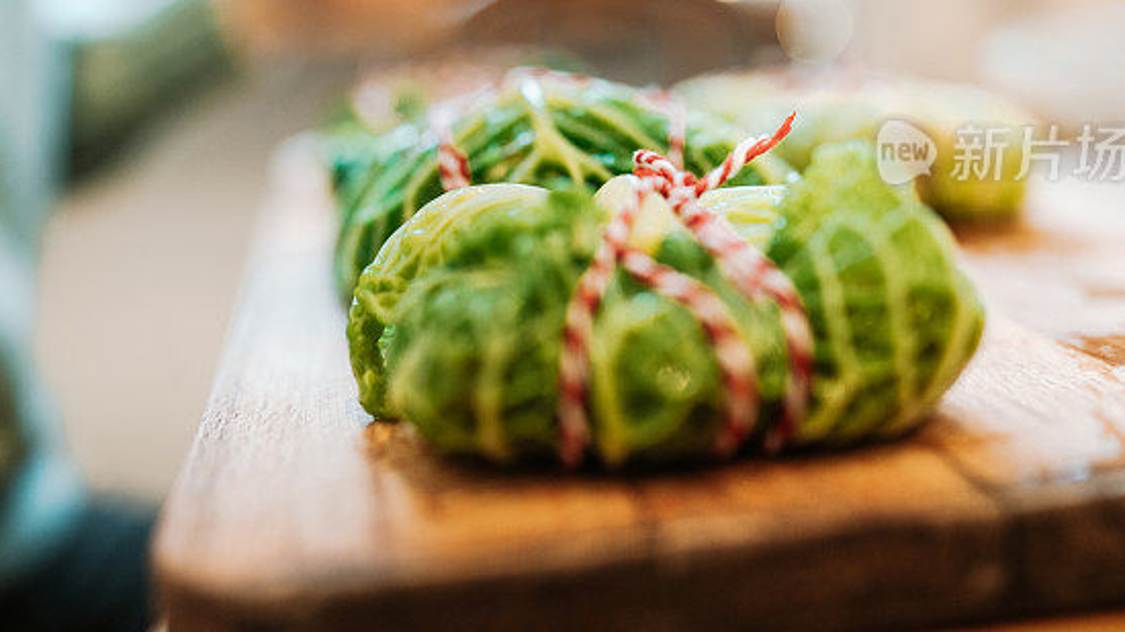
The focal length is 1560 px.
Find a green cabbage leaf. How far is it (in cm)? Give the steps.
Pixel: (649, 346)
Edges: (348, 334), (974, 297)
Apparent span = √((974 - 348)² + (334 - 297)²) = 627 px
Actual span ≈ 10.5 cm
Distance from the camera = focal length × actual span / apparent span = 1560 × 10.5 / 627 = 26.1 cm
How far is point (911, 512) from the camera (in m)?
0.24
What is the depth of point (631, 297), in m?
0.26
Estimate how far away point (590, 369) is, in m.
0.25
